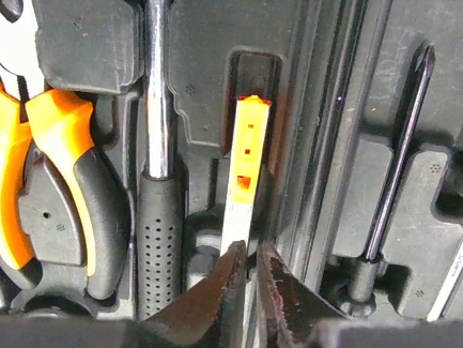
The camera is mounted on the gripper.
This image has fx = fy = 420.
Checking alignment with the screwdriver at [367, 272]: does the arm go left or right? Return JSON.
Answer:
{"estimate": "right"}
